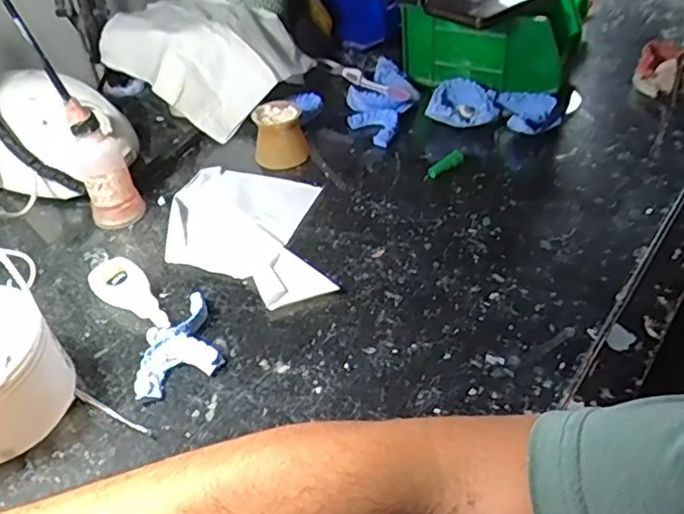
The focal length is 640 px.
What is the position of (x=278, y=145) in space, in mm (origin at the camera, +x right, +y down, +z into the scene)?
(-58, -102, 589)

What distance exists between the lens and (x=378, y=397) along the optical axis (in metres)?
0.395

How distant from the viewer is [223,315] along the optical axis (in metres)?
0.459

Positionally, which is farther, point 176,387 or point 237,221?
point 237,221

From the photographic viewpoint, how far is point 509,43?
615 mm

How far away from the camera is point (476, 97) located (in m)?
0.618

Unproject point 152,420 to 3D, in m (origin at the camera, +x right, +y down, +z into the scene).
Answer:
(-0.117, 0.101, 0.395)

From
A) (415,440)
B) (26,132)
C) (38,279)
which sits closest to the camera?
(415,440)

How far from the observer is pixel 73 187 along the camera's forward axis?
558 mm

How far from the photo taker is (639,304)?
0.438 m

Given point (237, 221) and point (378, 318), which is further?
point (237, 221)

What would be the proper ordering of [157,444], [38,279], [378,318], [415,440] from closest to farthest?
[415,440] → [157,444] → [378,318] → [38,279]

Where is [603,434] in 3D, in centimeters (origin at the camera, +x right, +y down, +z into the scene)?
(10.5, 7.1, 25.7)

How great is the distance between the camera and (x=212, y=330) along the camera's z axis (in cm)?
44.7

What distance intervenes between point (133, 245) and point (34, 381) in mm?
179

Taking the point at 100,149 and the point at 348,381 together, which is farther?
the point at 100,149

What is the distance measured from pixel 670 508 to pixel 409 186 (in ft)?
1.199

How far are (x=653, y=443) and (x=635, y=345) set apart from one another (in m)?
0.181

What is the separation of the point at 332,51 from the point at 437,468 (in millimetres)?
583

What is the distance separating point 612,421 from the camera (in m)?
0.264

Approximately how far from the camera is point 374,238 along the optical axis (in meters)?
0.508

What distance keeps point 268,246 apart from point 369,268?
84 millimetres

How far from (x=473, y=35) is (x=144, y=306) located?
404mm
